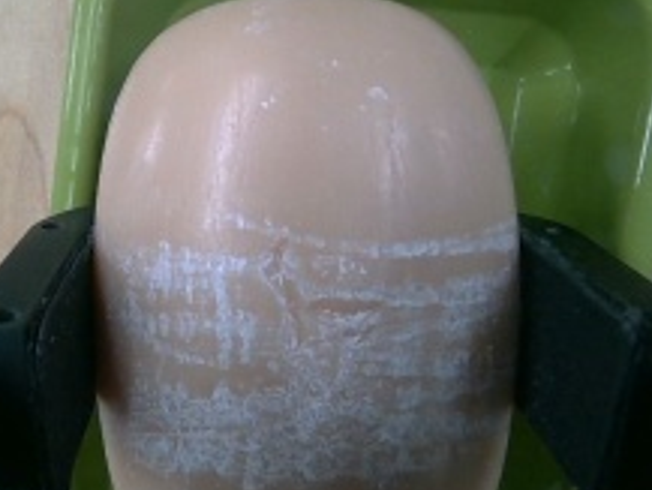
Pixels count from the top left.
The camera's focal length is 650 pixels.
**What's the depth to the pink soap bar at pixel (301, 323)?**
7 cm

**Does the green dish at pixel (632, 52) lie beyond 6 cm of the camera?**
yes

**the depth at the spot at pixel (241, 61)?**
7 cm

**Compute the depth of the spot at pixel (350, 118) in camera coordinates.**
7 cm

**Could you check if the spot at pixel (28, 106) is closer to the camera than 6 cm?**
no

